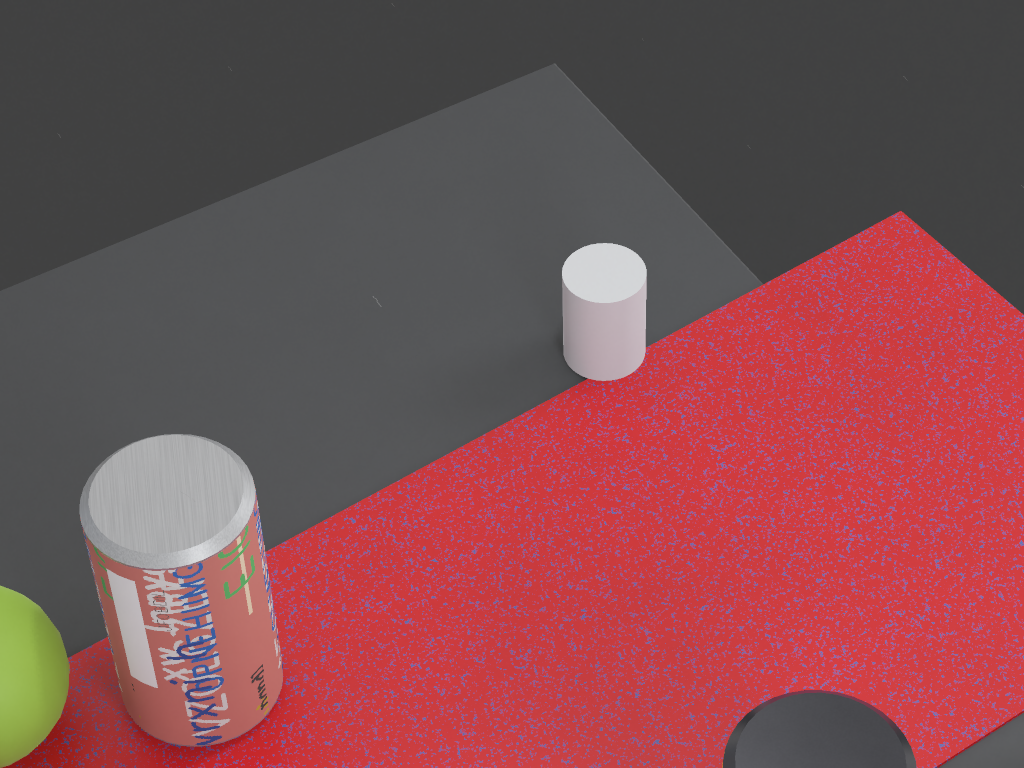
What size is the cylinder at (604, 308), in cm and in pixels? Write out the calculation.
True span ≈ 6.2 cm
Edge pixels: (604, 243), (604, 380)
Span in the image = 380 − 243 = 137 px
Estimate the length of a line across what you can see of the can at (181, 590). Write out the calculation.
True span ≈ 6.5 cm
Edge pixels: (101, 607), (268, 573)
Span in the image = √((268 − 101)² + (607 − 573)²) = 170 px
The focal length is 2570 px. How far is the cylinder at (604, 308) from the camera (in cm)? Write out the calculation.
Distance = focal length × true span ÷ span in the image = 2570 × 6.2 ÷ 137 = 116.3 cm
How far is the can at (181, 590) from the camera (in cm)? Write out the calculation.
Distance = focal length × true span ÷ span in the image = 2570 × 6.5 ÷ 170 = 98.3 cm
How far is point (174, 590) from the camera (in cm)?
95.1
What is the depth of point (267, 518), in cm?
111.2
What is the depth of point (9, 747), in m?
0.992
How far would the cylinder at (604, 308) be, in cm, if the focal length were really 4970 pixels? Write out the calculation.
Distance = focal length × true span ÷ span in the image = 4970 × 6.2 ÷ 137 = 224.9 cm
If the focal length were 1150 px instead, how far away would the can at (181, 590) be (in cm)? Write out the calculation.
Distance = focal length × true span ÷ span in the image = 1150 × 6.5 ÷ 170 = 44.0 cm
